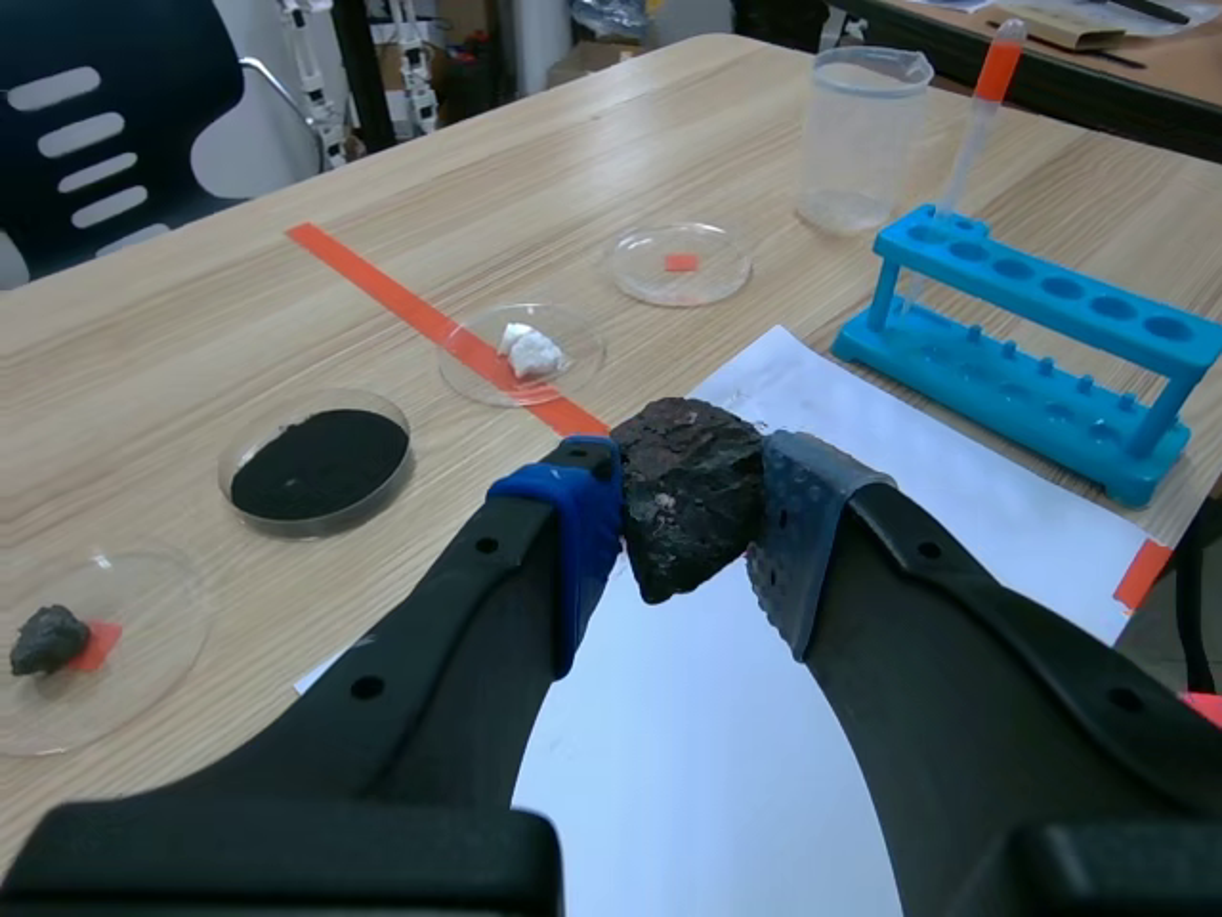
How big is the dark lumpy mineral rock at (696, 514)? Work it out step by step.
Real size ≈ 3.4 cm
Edge pixels: (681, 400), (705, 580)
Size in the image = √((705 - 681)² + (580 - 400)²) = 182 px
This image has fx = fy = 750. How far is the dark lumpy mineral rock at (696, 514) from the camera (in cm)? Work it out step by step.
Depth = focal length × real size / size in the image = 750 × 3.4 / 182 = 14.0 cm
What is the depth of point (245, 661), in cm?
28.9
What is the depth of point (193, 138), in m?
1.081
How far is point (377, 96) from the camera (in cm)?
187.1
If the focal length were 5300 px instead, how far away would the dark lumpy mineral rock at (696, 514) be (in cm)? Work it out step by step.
Depth = focal length × real size / size in the image = 5300 × 3.4 / 182 = 99.0 cm
